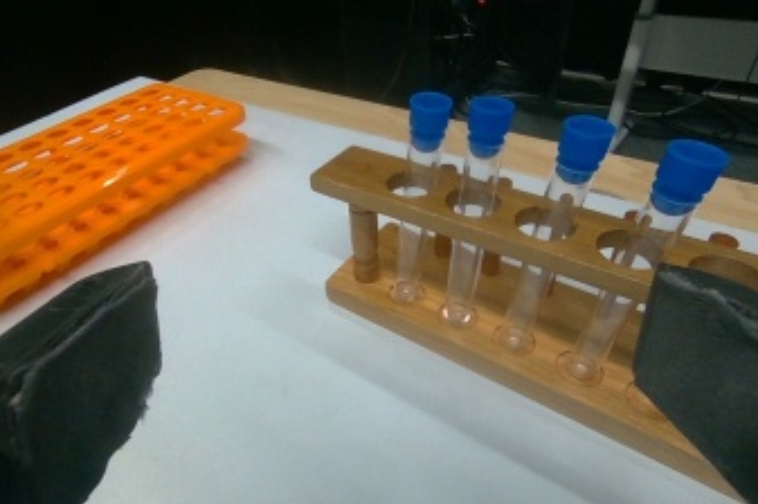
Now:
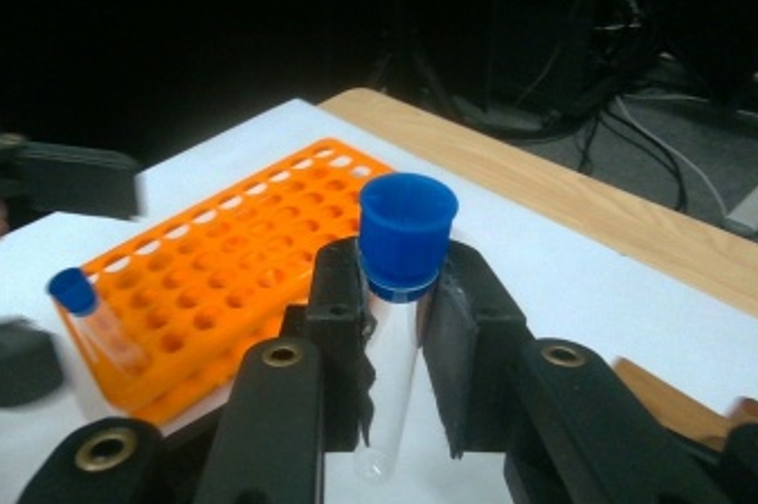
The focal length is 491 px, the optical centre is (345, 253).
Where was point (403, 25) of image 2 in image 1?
[264, 43]
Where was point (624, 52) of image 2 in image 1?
[464, 59]
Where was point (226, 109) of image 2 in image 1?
hidden
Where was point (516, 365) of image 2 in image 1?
on the gripper
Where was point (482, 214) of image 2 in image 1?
[302, 135]
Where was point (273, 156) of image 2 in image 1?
hidden
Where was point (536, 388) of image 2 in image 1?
on the gripper
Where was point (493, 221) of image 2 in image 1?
[311, 138]
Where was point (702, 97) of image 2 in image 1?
[534, 94]
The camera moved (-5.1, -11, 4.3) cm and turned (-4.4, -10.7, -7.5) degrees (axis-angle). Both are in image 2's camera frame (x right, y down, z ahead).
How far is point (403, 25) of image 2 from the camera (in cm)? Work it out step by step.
Match in image 1: (264, 43)
Lens distortion: small
With the camera's turn undone = (264, 43) rotated by (4.4, 10.7, 7.5) degrees = (386, -4)
Shift in y = -4 − 25 = -29 px
Pixels from centre = -4 − 253 = -257 px
Depth = (focal length × move down − pixels from centre × move ahead) / shift = (491 × (-11) − (-257) × 4.3) / (-29) = (-5401 − (-1105.1)) / (-29) = -4295.9 / (-29) = 148.1 cm
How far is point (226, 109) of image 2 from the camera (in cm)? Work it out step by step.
Match in image 1: hidden, so can't triangulate
Depth by eye ≈ 122.5 cm
